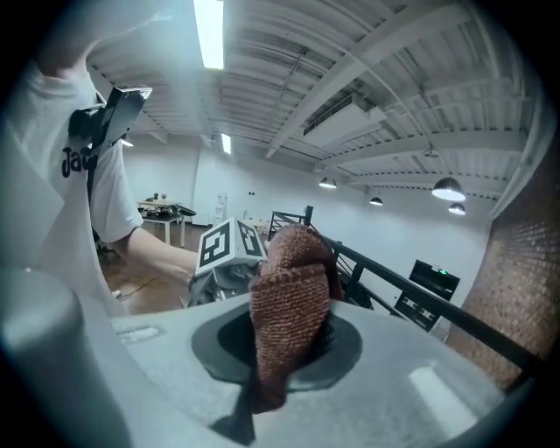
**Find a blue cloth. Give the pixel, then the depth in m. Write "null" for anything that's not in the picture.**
null

**What's the range from the camera to the point at 196,166? Reply in plain English.**
The distance between the camera and the point at 196,166 comes out to 3.70 metres.

**How far is the point at 241,179 from where the picture was taken? Reply in plain English.**
Relative to the camera, the point at 241,179 sits at a depth of 4.27 metres.

